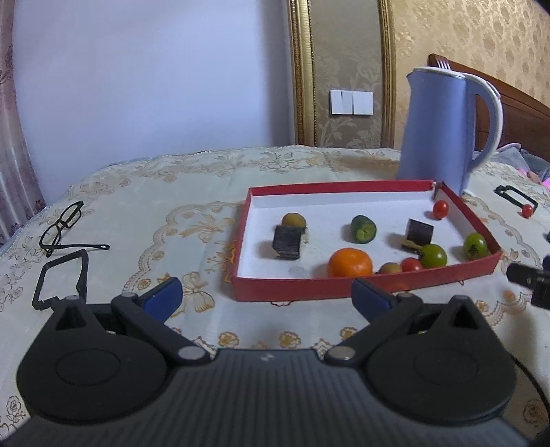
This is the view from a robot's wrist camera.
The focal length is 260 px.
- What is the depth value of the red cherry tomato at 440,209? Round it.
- 0.32 m
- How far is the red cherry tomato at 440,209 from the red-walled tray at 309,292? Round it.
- 0.25 m
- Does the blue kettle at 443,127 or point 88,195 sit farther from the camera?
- point 88,195
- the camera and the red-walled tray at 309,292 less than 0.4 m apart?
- yes
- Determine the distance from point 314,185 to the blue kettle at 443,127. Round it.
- 0.25 m
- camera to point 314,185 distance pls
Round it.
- 0.38 m
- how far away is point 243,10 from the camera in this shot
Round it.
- 0.70 m
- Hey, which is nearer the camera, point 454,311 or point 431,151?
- point 454,311
